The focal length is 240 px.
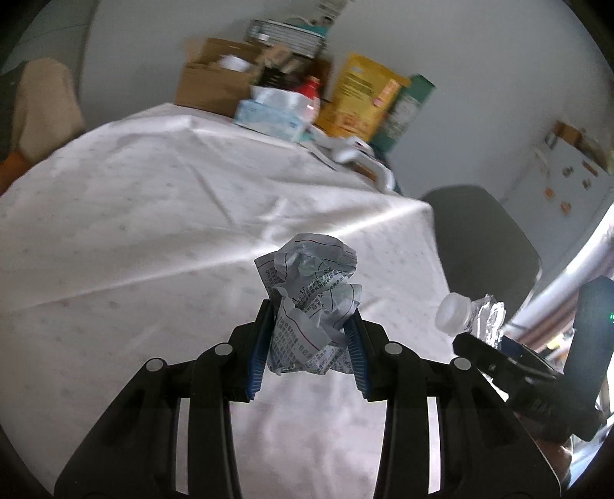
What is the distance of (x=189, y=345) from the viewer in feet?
0.486

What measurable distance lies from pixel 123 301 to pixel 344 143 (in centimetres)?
53.4

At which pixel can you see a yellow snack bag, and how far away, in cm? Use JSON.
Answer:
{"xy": [361, 103], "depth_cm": 61.2}

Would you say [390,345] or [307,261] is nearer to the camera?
[390,345]

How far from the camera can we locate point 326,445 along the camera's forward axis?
0.431 ft

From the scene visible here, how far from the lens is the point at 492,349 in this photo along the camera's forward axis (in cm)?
10.8

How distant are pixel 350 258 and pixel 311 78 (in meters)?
0.595

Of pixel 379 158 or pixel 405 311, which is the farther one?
pixel 379 158

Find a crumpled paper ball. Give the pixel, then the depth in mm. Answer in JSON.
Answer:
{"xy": [312, 303], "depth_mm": 105}

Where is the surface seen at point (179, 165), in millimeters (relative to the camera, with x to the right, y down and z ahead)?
(-174, -110, 276)

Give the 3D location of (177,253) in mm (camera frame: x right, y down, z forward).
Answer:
(-115, 7, 186)

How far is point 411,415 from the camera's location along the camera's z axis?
44 millimetres

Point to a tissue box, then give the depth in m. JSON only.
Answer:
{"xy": [268, 118], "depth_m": 0.422}

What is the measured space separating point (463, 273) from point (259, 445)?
2.285ft

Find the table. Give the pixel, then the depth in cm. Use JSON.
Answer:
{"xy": [134, 238], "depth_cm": 17.9}

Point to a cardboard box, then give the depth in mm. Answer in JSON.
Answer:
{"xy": [215, 84], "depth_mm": 399}

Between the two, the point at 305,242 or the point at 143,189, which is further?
the point at 143,189

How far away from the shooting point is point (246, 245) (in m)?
0.230

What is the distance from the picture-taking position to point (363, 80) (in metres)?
0.572

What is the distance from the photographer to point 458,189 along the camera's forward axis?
637mm

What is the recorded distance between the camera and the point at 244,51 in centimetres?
39.5

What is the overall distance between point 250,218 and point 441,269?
351 millimetres
